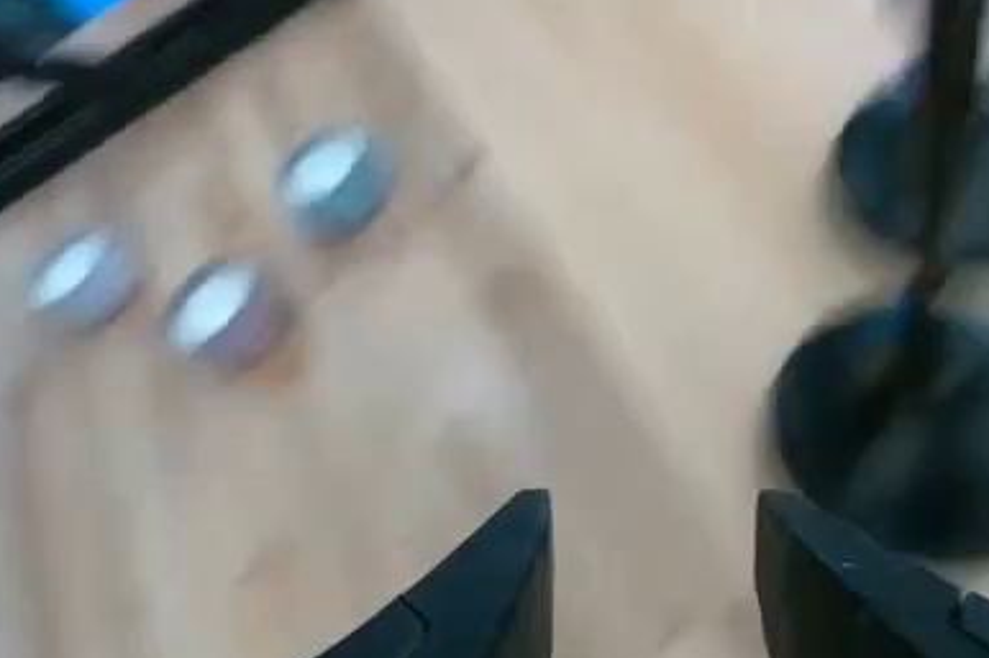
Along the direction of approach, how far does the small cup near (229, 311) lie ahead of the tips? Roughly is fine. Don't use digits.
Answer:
thirty-five centimetres
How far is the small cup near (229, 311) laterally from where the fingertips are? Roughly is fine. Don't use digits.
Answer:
left: twenty-one centimetres
